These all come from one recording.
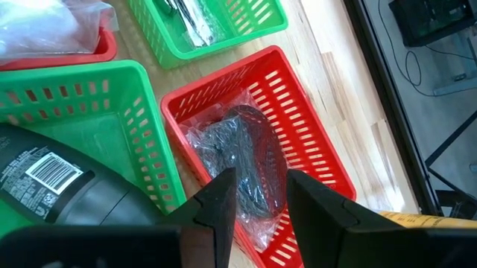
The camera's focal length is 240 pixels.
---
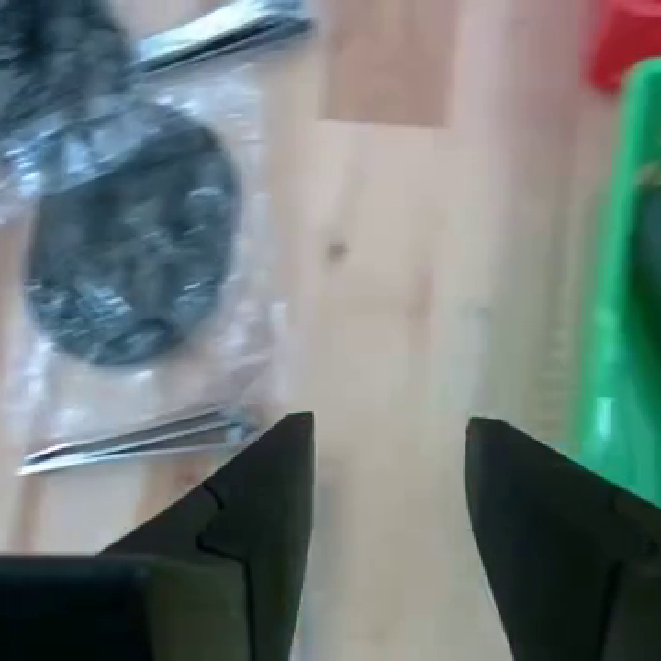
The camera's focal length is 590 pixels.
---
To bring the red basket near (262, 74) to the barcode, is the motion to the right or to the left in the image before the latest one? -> left
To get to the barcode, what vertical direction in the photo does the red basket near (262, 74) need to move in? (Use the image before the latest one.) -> down
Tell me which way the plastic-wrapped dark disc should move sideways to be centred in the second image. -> right
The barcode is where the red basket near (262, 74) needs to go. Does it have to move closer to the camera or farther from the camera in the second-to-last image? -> closer
